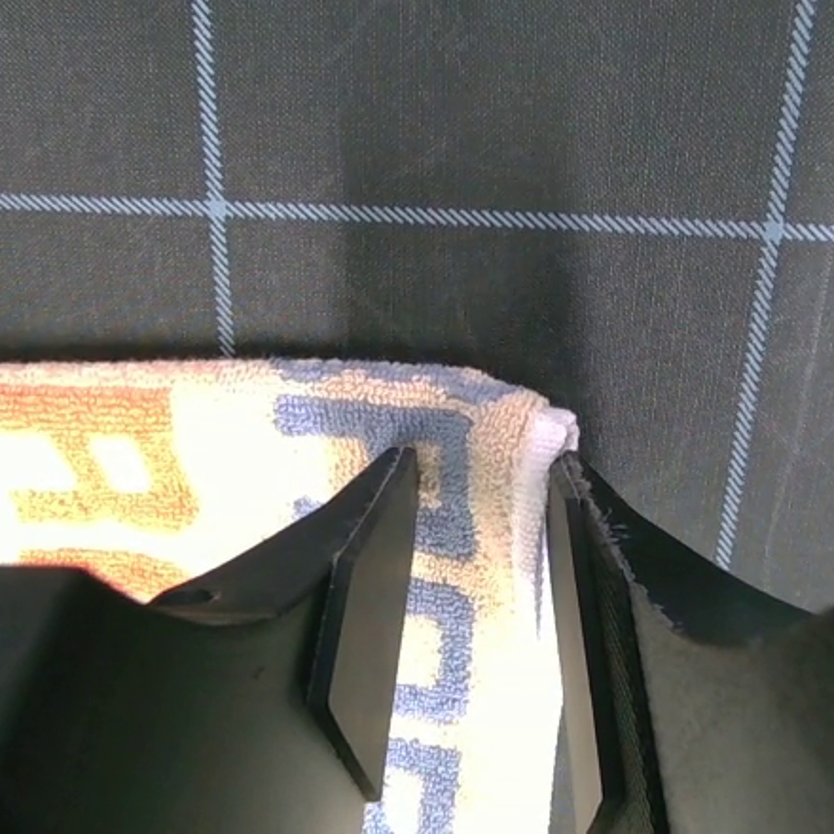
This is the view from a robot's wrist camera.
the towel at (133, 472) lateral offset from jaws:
left: 72 millimetres
